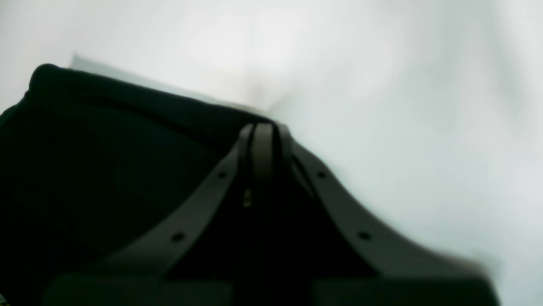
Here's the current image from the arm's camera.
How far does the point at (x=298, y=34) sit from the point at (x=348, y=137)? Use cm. 6.9 cm
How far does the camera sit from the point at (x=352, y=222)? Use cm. 6.2 cm
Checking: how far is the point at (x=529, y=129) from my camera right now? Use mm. 109 mm
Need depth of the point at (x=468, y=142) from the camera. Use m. 0.117 m
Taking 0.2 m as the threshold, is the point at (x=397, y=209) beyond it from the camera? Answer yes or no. No
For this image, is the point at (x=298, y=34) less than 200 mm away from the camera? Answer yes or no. Yes
